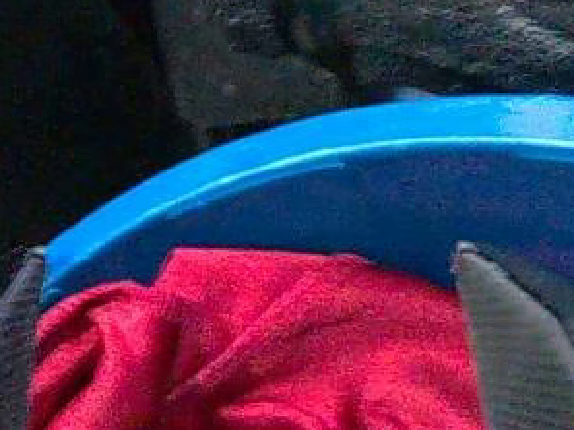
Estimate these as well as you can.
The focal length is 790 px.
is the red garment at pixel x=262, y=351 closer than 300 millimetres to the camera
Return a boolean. true
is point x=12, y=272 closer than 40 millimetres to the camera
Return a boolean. false
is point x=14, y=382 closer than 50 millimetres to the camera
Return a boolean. false
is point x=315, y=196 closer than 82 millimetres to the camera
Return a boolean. false
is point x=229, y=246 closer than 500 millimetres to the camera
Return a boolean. true
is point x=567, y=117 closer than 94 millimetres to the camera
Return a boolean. false
